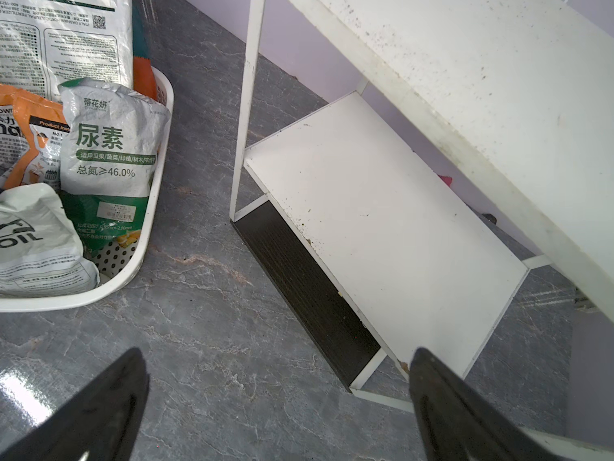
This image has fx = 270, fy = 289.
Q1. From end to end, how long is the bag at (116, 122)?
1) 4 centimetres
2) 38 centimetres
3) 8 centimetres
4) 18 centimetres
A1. 4)

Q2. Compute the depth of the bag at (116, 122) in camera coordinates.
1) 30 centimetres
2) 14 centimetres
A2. 1)

